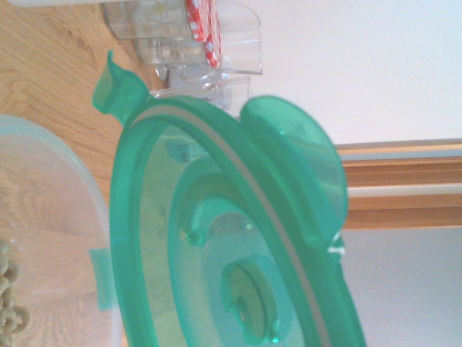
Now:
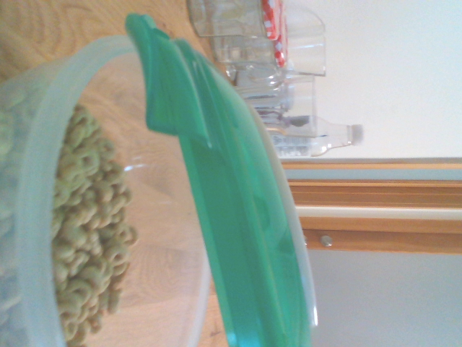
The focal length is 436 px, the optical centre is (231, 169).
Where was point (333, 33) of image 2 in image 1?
[271, 25]
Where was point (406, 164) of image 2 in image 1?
[347, 152]
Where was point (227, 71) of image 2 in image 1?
[157, 71]
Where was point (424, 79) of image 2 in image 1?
[363, 70]
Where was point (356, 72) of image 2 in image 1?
[295, 64]
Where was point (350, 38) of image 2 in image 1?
[288, 30]
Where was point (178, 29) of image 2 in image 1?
[91, 33]
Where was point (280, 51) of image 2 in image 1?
[211, 51]
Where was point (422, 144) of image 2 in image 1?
[363, 134]
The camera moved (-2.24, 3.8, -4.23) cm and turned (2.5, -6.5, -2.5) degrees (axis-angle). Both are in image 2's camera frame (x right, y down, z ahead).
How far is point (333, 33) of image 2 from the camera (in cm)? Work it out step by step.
Match in image 1: (271, 25)
Lens distortion: small
Corrected for the turn = (271, 25) rotated by (-2.5, 6.5, 2.5) degrees = (327, 46)
Parallax in y = 46 − 33 = 13 px
Pixels from centre = 46 − 169 = -123 px
Depth = (focal length × move down − pixels from centre × move ahead) / parallax = (436 × 3.8 − (-123) × (-4.23)) / 13 = (1656.8 − 520.29) / 13 = 1136.51 / 13 = 87.4 cm
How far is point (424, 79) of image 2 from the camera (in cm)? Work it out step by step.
Match in image 1: (363, 70)
Lens distortion: small
Corrected for the turn = (363, 70) rotated by (-2.5, 6.5, 2.5) degrees = (422, 93)
Parallax in y = 93 − 79 = 14 px
Pixels from centre = 93 − 169 = -76 px
Depth = (focal length × move down − pixels from centre × move ahead) / parallax = (436 × 3.8 − (-76) × (-4.23)) / 14 = (1656.8 − 321.48) / 14 = 1335.32 / 14 = 95.4 cm
